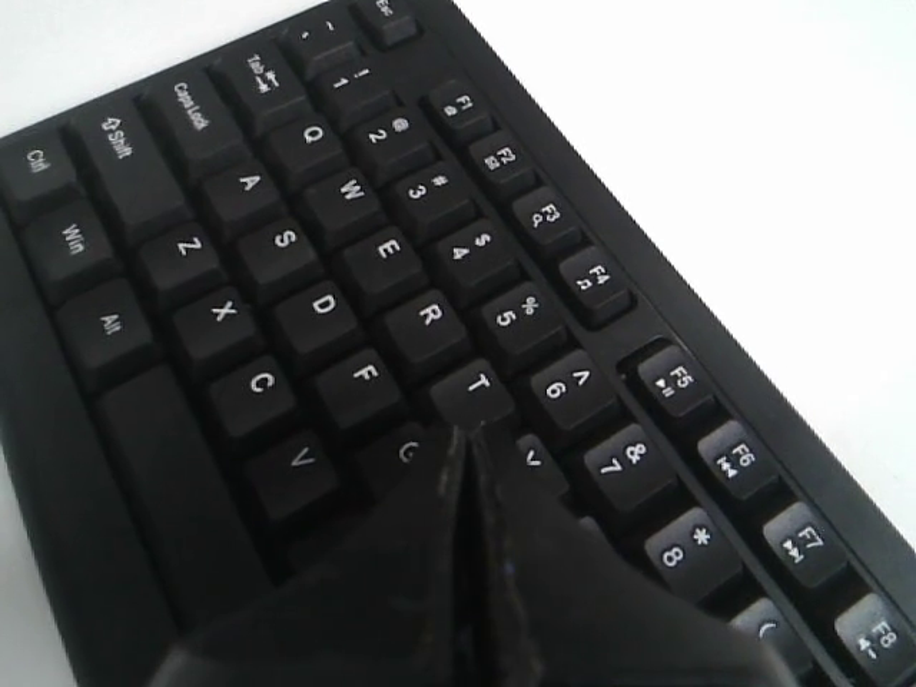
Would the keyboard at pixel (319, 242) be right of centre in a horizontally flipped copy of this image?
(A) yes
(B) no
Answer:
(A) yes
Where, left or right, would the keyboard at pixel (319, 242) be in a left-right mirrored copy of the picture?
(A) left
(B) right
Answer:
(B) right
